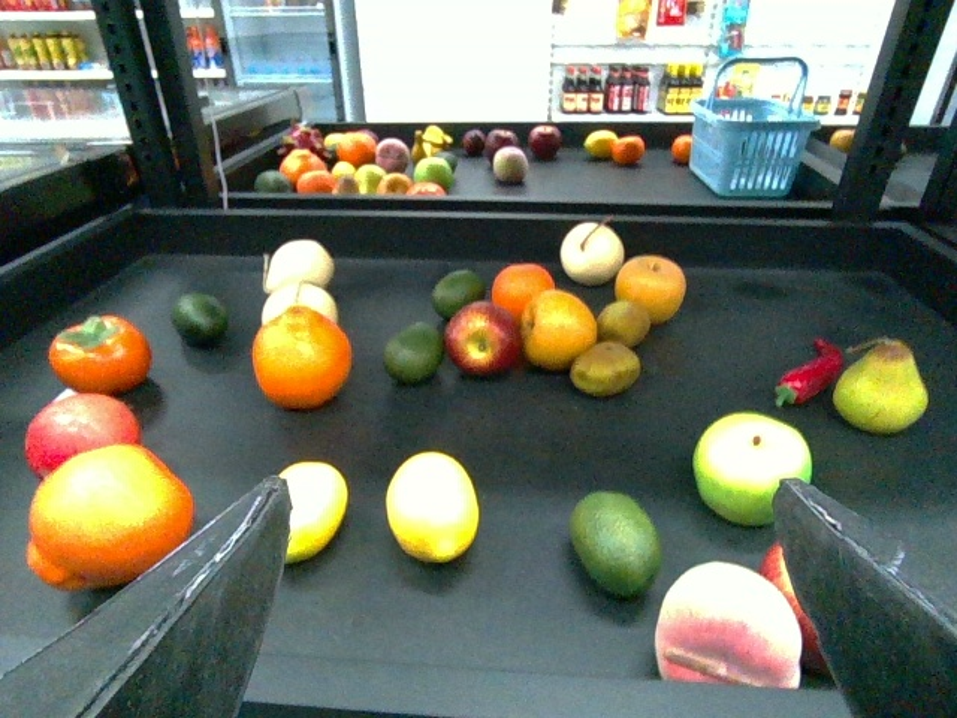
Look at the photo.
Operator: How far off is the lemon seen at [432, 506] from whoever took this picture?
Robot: Roughly 42.7 centimetres.
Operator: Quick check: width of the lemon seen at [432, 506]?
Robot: Just about 6.9 centimetres.
